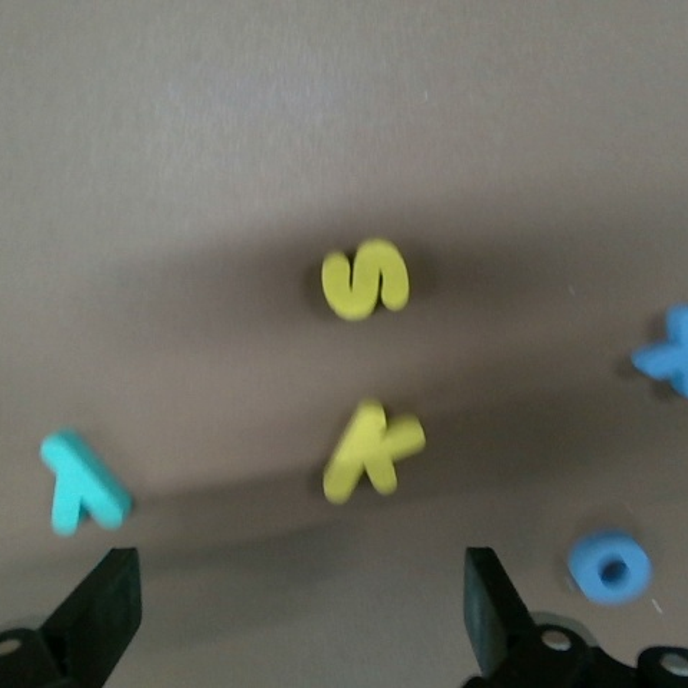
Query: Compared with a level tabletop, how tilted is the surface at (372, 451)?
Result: 6°
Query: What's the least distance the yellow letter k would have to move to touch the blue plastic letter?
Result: 0.063 m
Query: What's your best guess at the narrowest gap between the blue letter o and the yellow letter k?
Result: 0.070 m
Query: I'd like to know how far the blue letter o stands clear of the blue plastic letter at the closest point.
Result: 0.151 m
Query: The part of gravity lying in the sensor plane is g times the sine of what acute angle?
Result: 15°
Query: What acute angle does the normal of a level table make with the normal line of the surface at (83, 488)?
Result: 8°
